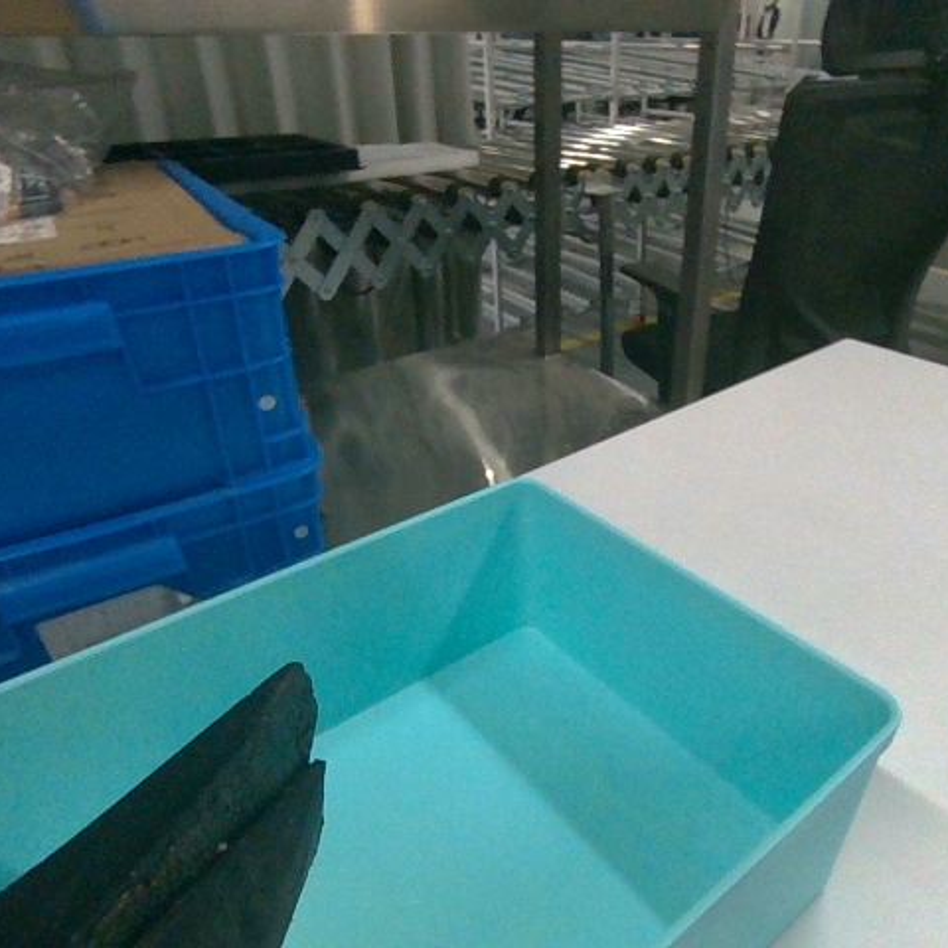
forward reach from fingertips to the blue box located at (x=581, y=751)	8.0 in
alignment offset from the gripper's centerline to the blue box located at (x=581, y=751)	left by 0.3 in, down by 9.7 in
